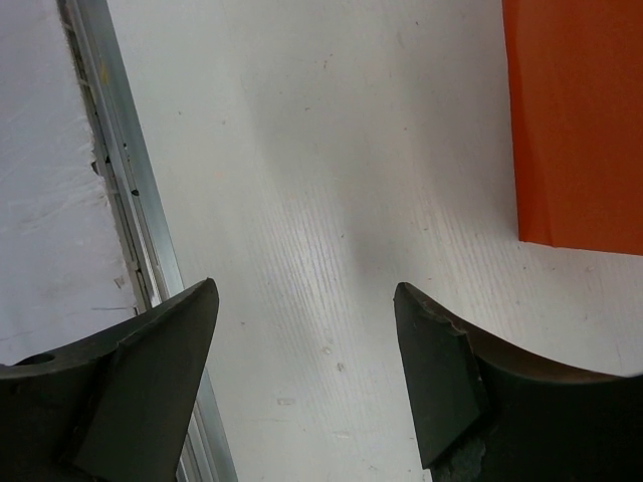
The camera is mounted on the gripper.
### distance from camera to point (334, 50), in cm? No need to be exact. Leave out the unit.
28

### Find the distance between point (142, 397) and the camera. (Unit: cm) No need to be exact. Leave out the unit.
9

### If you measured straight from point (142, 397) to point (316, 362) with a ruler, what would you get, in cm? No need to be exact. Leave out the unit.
21

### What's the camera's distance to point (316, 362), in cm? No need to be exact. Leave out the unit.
29

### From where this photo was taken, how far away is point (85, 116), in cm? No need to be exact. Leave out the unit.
32

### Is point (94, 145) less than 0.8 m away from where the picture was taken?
yes

